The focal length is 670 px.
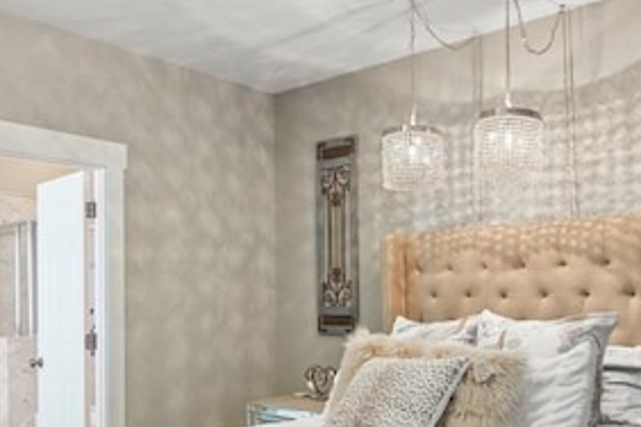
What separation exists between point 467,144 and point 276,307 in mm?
1827

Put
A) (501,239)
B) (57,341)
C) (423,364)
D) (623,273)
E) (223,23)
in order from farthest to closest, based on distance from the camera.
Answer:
(57,341) > (223,23) > (501,239) > (623,273) > (423,364)

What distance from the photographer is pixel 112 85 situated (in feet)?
13.7

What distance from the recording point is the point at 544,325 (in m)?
2.56

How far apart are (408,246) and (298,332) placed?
1220mm

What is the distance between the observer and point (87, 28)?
3963mm

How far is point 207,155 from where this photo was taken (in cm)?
451

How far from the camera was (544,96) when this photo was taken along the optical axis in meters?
3.34

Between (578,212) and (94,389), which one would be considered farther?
(94,389)

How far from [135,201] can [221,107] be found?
86cm

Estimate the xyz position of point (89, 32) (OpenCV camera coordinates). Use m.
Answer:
(-1.17, -0.92, 4.02)

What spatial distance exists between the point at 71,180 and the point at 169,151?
0.60 m

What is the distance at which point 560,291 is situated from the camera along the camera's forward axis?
2905 mm

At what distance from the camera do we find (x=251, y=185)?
4682 millimetres

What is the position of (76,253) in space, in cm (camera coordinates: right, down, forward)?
(-139, 27, 431)

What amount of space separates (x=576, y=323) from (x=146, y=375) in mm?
2618

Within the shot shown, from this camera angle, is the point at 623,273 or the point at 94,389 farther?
the point at 94,389

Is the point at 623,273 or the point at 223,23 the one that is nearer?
the point at 623,273

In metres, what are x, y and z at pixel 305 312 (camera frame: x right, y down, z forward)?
(-0.08, 0.66, 4.48)

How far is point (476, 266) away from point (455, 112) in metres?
0.93

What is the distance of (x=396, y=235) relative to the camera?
372 centimetres

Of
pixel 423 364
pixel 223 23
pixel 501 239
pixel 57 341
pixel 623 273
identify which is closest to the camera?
pixel 423 364

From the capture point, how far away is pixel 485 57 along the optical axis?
11.9ft
